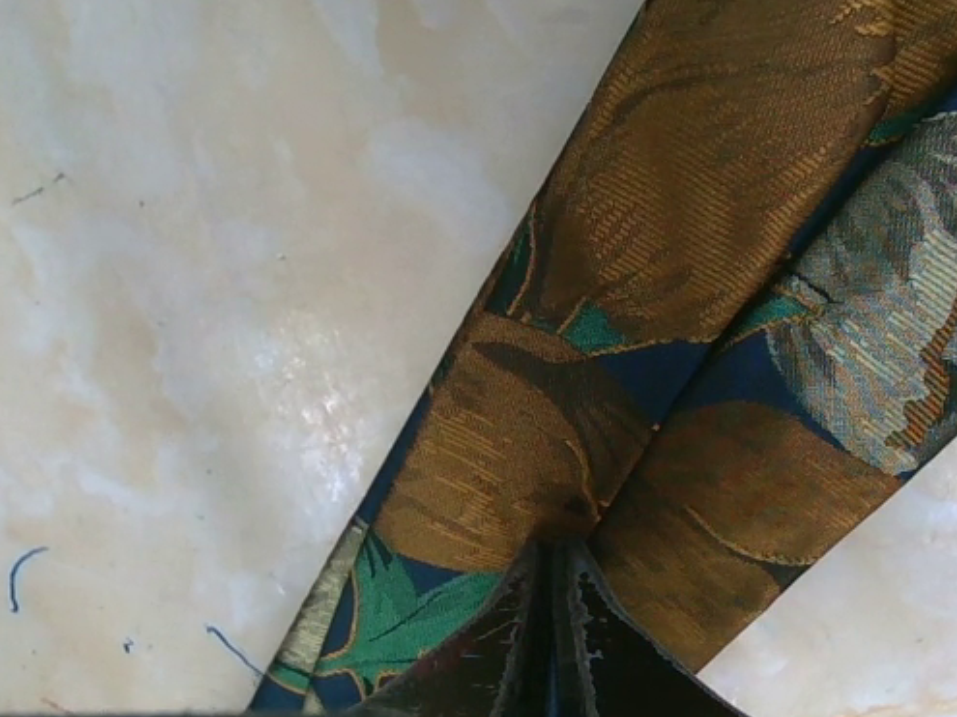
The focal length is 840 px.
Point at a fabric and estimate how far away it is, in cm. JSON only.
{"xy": [874, 171], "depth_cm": 11.3}
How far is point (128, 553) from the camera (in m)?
0.17
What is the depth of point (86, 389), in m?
0.16
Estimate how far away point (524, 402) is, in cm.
13.5
